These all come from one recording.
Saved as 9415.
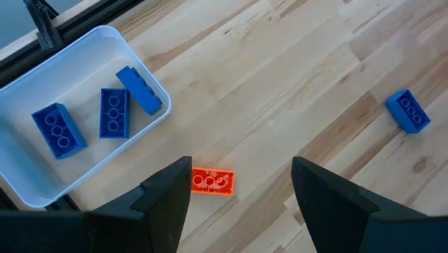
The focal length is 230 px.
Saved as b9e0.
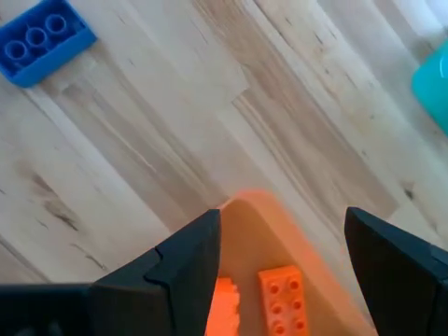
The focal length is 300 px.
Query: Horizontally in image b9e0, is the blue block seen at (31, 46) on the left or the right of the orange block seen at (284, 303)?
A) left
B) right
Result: A
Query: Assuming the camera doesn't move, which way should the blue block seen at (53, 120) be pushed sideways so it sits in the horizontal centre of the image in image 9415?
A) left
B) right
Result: B
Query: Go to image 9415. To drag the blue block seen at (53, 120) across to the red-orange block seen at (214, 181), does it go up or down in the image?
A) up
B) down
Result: B
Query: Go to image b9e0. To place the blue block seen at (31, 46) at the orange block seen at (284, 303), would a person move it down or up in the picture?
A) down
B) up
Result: A
